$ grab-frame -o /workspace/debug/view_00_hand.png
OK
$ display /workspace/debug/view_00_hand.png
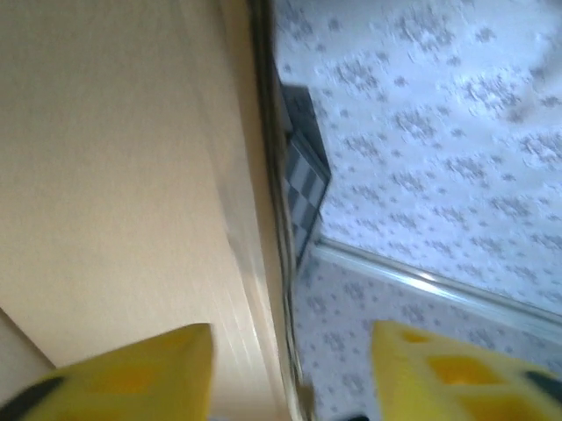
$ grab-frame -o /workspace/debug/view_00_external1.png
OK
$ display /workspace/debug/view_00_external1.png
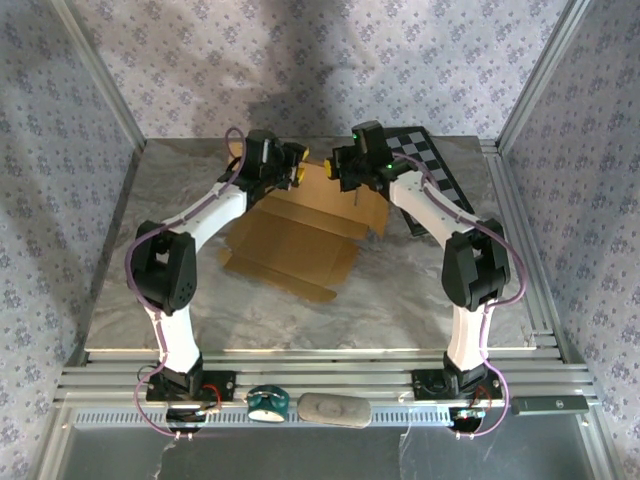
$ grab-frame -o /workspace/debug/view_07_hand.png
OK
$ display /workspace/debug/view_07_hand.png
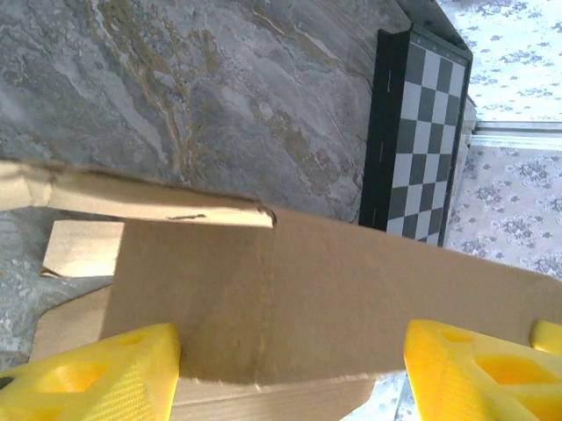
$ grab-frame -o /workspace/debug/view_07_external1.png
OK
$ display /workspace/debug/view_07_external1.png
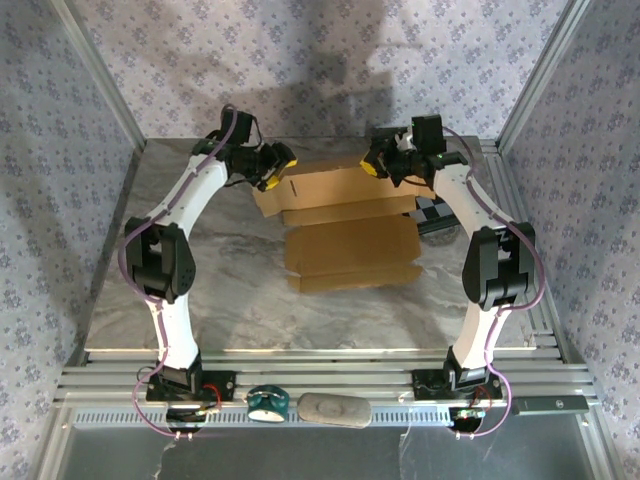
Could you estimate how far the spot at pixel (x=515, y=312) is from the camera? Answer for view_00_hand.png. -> 0.645 metres
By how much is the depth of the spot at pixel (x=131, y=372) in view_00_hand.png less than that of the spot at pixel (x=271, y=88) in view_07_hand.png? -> 0.231 metres
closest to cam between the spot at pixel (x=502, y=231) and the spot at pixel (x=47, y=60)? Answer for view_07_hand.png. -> the spot at pixel (x=47, y=60)
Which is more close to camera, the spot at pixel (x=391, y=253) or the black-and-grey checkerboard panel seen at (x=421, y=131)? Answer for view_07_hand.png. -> the spot at pixel (x=391, y=253)
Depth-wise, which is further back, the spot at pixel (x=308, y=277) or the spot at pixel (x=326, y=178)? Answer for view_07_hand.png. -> the spot at pixel (x=326, y=178)
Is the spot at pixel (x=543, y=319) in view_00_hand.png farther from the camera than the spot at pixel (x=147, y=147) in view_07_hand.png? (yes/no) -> yes
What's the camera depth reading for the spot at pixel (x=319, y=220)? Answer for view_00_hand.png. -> 0.711 metres
